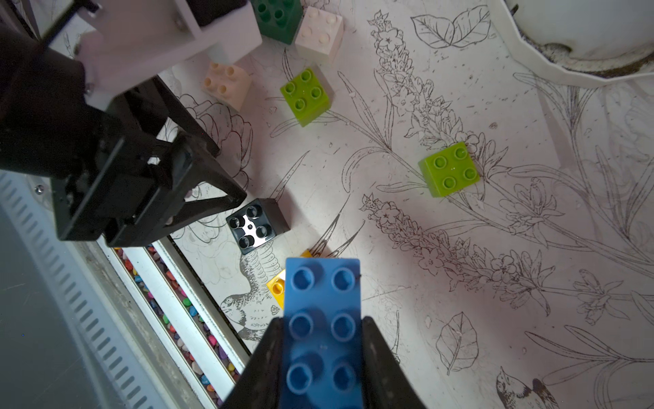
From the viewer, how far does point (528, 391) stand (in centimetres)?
18.6

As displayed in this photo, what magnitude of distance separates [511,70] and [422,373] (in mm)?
249

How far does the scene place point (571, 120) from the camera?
0.184 m

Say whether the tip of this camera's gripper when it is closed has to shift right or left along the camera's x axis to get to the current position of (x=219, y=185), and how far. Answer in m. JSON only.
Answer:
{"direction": "left", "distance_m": 0.068}

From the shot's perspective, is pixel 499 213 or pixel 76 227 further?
pixel 499 213

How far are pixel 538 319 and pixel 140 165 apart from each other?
29.1cm

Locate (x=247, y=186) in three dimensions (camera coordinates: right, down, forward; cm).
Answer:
(-7.1, -1.2, 22.0)

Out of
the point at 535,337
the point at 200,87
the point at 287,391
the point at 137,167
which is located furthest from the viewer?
the point at 200,87

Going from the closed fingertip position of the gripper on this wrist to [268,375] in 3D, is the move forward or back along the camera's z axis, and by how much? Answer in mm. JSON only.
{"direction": "back", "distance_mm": 27}

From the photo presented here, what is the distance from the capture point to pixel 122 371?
23.0cm

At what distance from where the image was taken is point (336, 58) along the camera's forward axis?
210mm

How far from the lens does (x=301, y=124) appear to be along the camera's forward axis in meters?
0.208

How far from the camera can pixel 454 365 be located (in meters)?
0.194

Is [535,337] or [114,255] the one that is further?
[114,255]

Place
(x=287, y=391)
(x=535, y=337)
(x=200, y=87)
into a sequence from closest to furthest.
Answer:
(x=287, y=391) < (x=535, y=337) < (x=200, y=87)

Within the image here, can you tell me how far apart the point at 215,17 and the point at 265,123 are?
107 mm

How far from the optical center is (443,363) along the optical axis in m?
0.195

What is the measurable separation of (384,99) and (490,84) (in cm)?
8.7

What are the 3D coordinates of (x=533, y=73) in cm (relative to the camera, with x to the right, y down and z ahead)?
(17.5, -9.6, 18.8)

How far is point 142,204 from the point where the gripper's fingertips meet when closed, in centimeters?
10.9

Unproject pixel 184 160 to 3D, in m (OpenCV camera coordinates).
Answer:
(-0.073, -0.020, 0.122)

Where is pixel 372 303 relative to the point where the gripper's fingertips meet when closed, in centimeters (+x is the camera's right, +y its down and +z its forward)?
(4.5, 3.4, 10.8)

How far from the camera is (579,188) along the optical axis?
0.599ft

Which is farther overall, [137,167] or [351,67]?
[351,67]

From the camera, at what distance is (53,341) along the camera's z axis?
24.1 centimetres

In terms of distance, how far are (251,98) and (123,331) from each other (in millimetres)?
251

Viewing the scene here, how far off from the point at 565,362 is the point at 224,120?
34.9cm
